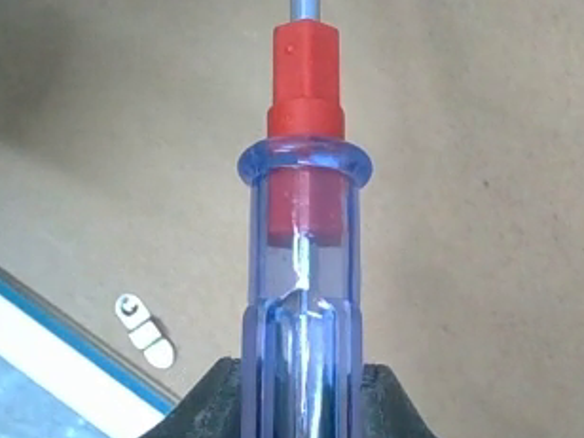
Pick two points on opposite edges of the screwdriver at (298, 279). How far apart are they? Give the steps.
Actual size ≈ 1.8 cm
Edges: (251, 279), (359, 281)
Apparent size = sqrt((359 - 251)^2 + (281 - 279)^2) = 108 px
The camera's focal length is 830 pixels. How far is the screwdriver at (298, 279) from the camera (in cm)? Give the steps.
Depth = focal length * actual size / apparent size = 830 * 1.8 / 108 = 13.8 cm
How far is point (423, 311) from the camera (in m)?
0.237
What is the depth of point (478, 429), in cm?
23.8
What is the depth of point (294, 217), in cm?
14.0
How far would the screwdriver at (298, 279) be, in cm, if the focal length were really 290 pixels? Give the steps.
Depth = focal length * actual size / apparent size = 290 * 1.8 / 108 = 4.8 cm
